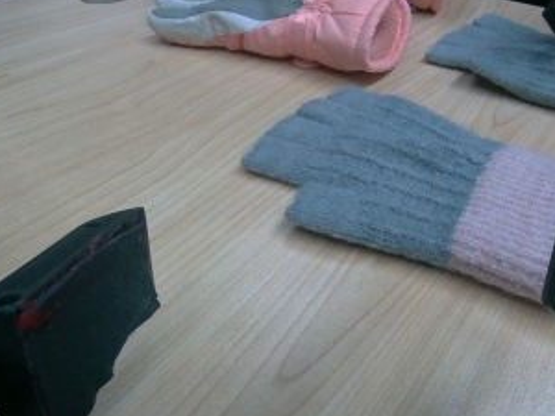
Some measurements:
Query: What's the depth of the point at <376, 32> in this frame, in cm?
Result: Around 26.6 centimeters
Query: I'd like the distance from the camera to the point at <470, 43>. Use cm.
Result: Around 28.2 centimeters
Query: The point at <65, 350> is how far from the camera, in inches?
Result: Around 2.7 inches
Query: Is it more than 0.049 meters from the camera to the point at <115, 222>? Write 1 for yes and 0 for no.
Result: 1
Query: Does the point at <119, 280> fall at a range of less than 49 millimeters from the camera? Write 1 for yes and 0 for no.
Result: 0
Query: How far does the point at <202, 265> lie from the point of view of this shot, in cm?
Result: Around 15.7 centimeters
